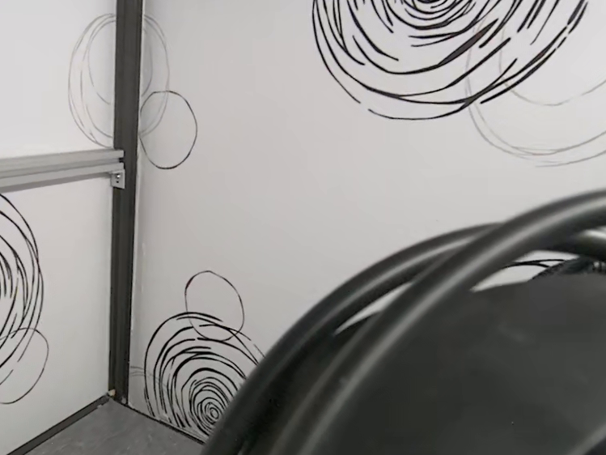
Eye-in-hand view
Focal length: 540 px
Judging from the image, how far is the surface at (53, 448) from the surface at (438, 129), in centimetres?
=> My estimate is 71.8 cm.
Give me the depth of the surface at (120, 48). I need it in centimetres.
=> That's 86.9 cm.
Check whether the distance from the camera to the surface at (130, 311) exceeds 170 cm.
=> no
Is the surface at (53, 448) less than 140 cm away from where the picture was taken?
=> yes
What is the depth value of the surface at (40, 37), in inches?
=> It's about 28.9 in away.
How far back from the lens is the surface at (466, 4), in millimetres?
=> Roughly 686 mm from the viewpoint.
